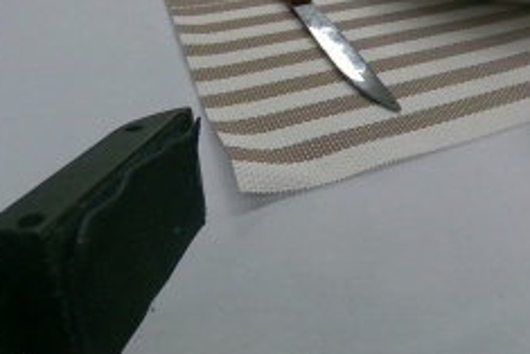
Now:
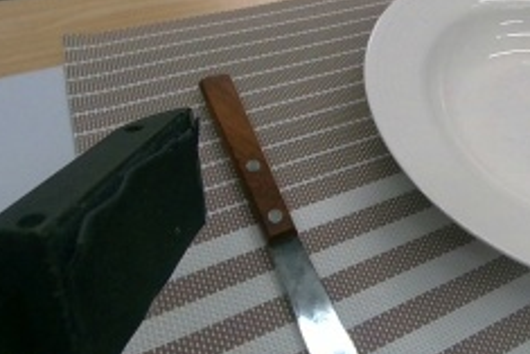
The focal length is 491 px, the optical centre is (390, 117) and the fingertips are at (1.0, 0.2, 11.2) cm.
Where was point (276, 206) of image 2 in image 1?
out of view
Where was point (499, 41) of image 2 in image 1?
out of view
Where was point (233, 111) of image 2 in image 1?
out of view
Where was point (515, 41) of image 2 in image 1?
out of view
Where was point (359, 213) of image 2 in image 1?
[362, 0]
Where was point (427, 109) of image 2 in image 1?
out of view
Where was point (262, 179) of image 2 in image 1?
out of view
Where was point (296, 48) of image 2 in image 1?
out of view
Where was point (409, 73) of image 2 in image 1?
out of view
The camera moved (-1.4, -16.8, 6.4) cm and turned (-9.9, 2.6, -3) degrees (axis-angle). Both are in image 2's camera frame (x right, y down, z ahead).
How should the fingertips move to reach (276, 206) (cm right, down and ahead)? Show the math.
Match in image 1: out of view, so can't triangulate
Estimated depth ≈ 20.6 cm
Right of the camera = (x - centre x) · depth / focal length = (276 - 390) · 20.6 / 491 = -4.8 cm
Down from the camera = (y - centre y) · depth / focal length = (206 - 117) · 20.6 / 491 = 3.7 cm
From the fingertips = (right, down, depth) - fingertips = (-4.8, 3.7, 20.6) - (1.0, 0.2, 11.2) = (-5.8, 3.5, 9.4) cm
Would the fingertips close on that exact spot? no
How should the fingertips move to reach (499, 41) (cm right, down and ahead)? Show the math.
Match in image 1: out of view, so can't triangulate
Estimated depth ≈ 29.3 cm
Right of the camera = (x - centre x) · depth / focal length = (499 - 390) · 29.3 / 491 = 6.5 cm
Down from the camera = (y - centre y) · depth / focal length = (41 - 117) · 29.3 / 491 = -4.5 cm
From the fingertips = (right, down, depth) - fingertips = (6.5, -4.5, 29.3) - (1.0, 0.2, 11.2) = (5.5, -4.7, 18.1) cm
Would the fingertips close on that exact spot? no
